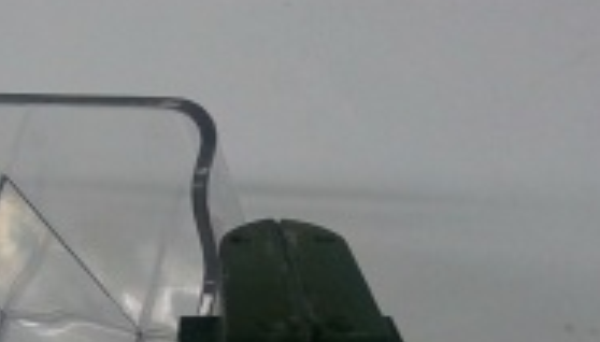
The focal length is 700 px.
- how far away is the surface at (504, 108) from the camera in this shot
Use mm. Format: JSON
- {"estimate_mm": 211}
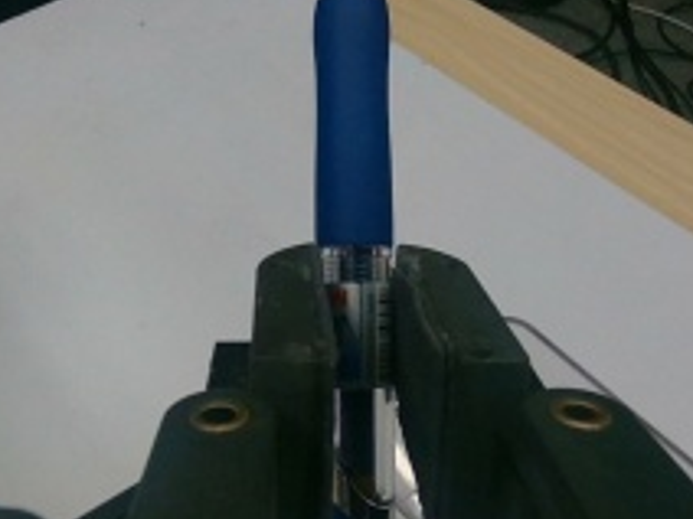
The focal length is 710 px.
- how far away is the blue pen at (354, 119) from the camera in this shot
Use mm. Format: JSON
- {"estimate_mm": 88}
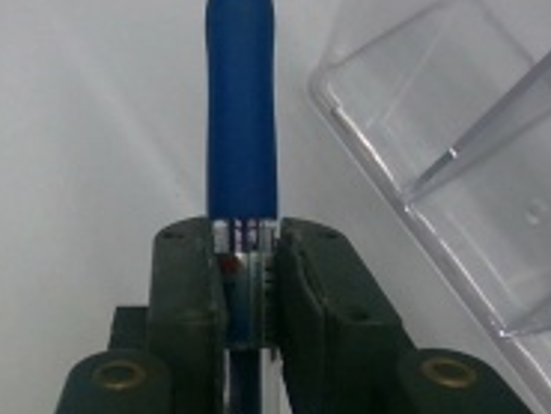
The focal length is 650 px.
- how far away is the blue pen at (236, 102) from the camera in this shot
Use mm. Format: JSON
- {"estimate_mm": 89}
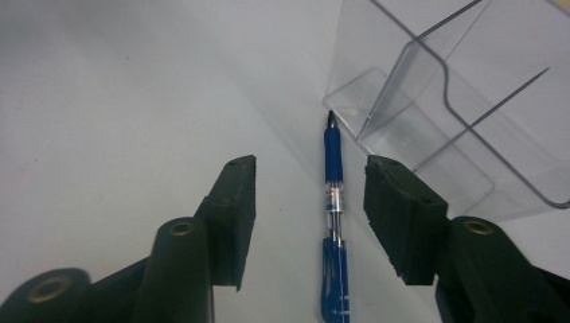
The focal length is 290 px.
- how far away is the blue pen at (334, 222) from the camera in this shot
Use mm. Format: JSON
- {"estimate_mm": 187}
